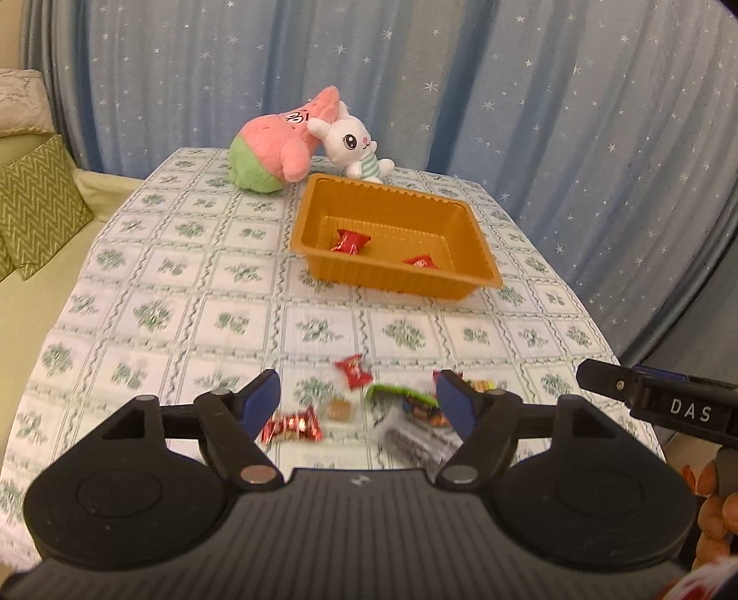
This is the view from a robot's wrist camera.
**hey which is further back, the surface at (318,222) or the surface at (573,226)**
Of the surface at (318,222) and the surface at (573,226), the more distant from the viewpoint is the surface at (573,226).

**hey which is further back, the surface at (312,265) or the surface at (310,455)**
Of the surface at (312,265) and the surface at (310,455), the more distant from the viewpoint is the surface at (312,265).

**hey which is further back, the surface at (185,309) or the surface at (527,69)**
Of the surface at (185,309) and the surface at (527,69), the more distant from the viewpoint is the surface at (527,69).

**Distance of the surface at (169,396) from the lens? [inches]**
From the viewpoint of this photo, the surface at (169,396) is 11.1 inches away.

